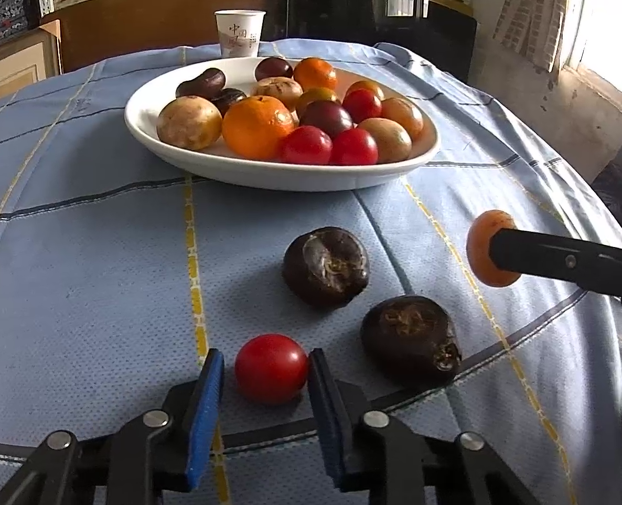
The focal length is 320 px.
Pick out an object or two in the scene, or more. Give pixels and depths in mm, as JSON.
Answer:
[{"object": "paper cup", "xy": [239, 32], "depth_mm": 373}, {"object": "white plate", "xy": [269, 178], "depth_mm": 167}, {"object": "small red tomato", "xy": [270, 368], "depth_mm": 105}]

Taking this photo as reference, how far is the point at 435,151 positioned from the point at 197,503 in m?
0.24

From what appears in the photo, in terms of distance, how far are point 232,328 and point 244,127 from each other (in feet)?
0.40

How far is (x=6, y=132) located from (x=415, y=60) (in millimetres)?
689

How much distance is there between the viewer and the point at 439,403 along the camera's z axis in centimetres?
12.8

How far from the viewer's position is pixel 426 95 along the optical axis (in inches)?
16.81

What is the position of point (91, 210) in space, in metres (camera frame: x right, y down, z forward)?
(-0.140, -0.030, 0.173)

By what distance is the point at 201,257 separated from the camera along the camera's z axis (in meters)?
0.16

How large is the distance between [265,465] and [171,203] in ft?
0.52

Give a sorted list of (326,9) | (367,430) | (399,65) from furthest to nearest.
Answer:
(326,9) → (399,65) → (367,430)

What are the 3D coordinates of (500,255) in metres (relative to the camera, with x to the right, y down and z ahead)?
(0.087, -0.001, 0.129)

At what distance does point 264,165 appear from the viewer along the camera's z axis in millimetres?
157

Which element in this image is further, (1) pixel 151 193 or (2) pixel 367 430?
(1) pixel 151 193

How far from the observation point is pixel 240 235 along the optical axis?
6.91 inches

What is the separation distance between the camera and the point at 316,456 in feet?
0.35

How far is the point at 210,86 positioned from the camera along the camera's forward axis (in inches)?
8.40

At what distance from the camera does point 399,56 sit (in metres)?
0.56

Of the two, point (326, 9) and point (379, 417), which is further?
point (326, 9)
